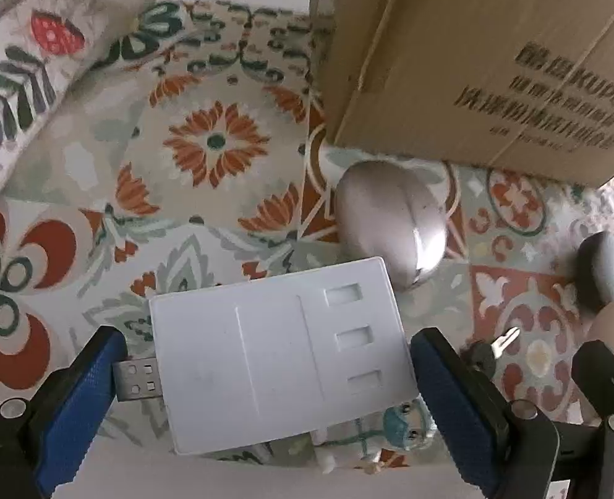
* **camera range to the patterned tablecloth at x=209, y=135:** 189 mm
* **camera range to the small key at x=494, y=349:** 169 mm
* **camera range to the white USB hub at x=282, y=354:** 106 mm
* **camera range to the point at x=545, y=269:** 198 mm
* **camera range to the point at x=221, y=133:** 191 mm
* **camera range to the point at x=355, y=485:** 137 mm
